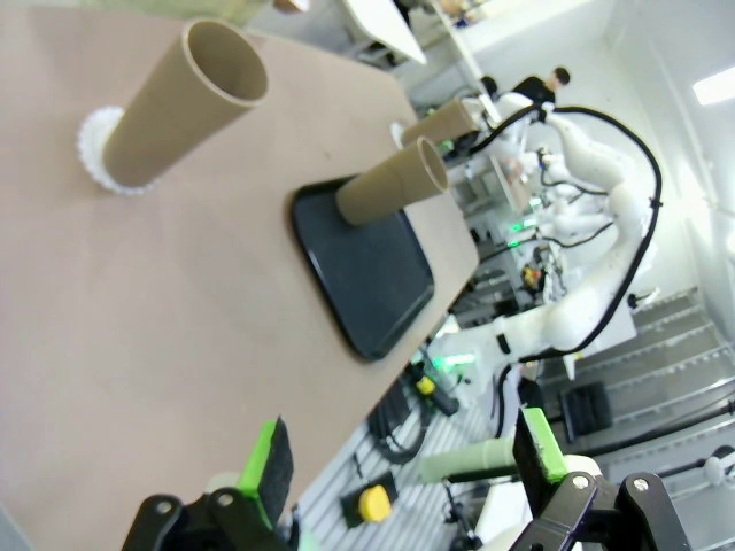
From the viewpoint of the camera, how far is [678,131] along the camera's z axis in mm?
3419

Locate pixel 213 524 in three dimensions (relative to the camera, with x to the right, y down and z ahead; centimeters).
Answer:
(-3.6, 5.7, 8.3)

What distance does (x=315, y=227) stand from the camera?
1.869 feet

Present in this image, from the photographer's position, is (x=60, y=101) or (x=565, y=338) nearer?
(x=60, y=101)

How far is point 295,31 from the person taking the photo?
2.79 metres

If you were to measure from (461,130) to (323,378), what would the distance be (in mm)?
688

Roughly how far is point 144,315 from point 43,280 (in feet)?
0.32

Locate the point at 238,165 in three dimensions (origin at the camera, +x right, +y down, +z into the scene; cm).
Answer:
(-15.7, -14.1, 48.1)

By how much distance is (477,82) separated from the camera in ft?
10.34

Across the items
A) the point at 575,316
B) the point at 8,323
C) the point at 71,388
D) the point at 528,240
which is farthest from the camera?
the point at 528,240

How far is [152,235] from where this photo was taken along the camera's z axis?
0.35m

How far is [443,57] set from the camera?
315.2 centimetres

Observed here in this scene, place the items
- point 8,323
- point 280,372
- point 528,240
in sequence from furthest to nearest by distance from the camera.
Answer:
point 528,240 > point 280,372 > point 8,323

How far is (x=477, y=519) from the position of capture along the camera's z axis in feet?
2.98

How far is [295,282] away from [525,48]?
3.91m

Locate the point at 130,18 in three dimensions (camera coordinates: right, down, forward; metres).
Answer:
(-0.292, -0.324, 0.383)

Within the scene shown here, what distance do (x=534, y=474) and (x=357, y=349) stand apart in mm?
452

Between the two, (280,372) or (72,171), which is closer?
(72,171)

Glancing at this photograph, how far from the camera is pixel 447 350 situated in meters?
1.10

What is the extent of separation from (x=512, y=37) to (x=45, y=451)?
12.515ft

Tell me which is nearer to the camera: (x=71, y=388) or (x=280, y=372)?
(x=71, y=388)

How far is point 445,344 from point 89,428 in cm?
96.5

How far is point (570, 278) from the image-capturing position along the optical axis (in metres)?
2.62
